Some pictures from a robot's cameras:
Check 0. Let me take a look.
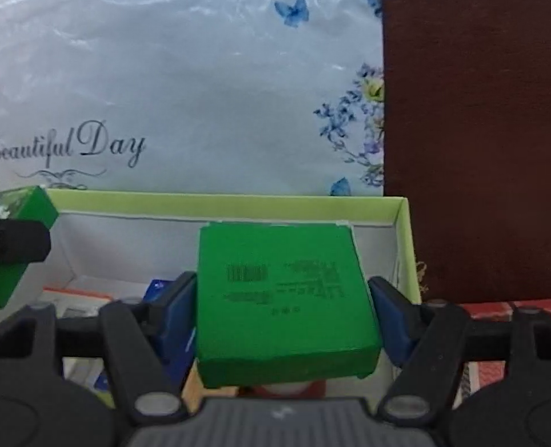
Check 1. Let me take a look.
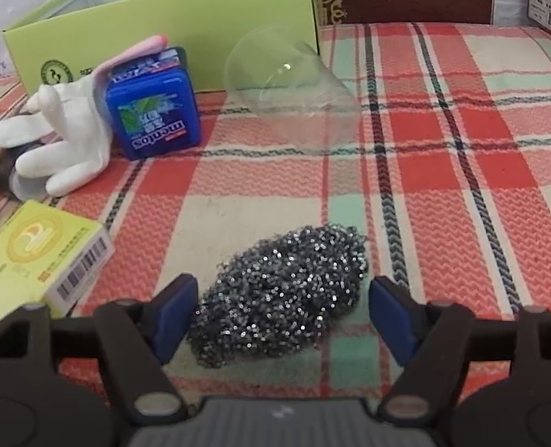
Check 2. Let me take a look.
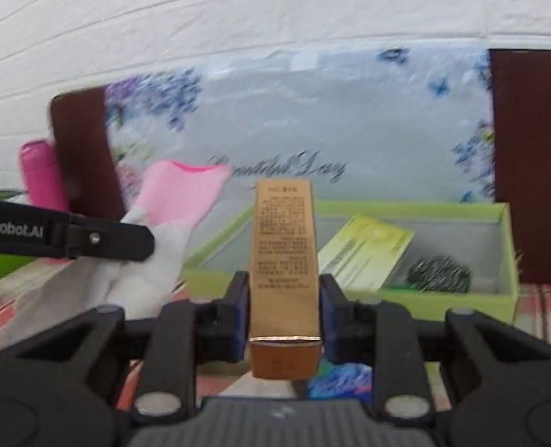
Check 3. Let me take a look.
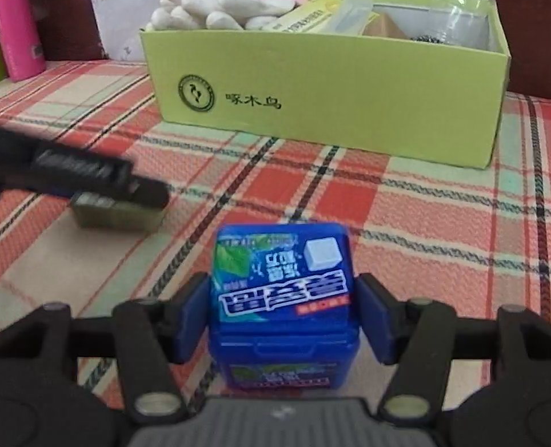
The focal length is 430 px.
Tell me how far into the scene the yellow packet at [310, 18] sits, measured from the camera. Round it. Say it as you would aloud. thirty-two centimetres
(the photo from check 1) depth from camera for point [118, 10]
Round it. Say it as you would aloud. twenty-eight centimetres
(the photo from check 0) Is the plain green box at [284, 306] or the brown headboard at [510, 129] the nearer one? the plain green box
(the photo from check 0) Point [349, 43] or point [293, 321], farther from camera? point [349, 43]
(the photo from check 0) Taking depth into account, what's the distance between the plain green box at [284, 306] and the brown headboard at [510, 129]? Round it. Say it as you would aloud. nineteen centimetres
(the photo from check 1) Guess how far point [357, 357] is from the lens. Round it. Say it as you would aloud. sixteen centimetres
